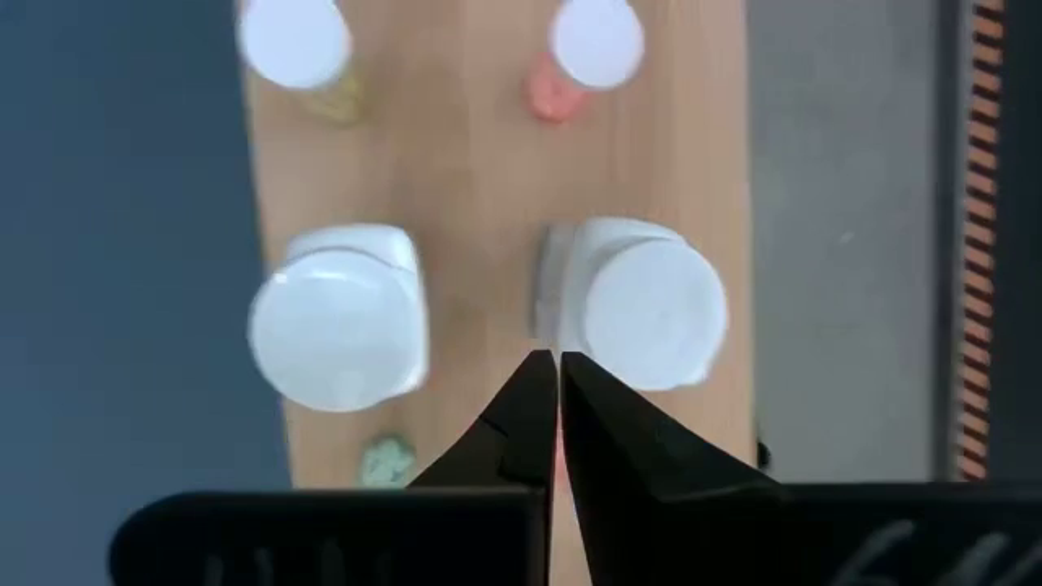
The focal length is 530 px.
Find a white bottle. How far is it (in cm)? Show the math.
Location: (337, 311)
Edges: (247, 331), (425, 309)
Size in the image = sqrt((425 - 247)**2 + (331 - 309)**2) = 179 px
True size ~ 4.1 cm
Depth = focal length * true size / size in the image = 530 * 4.1 / 179 = 12.1 cm
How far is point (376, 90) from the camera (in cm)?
19.7
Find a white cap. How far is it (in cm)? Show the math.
Location: (598, 31)
Edges: (551, 44), (643, 44)
Size in the image = 643 - 551 = 92 px
True size ~ 2.6 cm
Depth = focal length * true size / size in the image = 530 * 2.6 / 92 = 15.0 cm
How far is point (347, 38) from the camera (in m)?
0.139
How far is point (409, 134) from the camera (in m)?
0.200
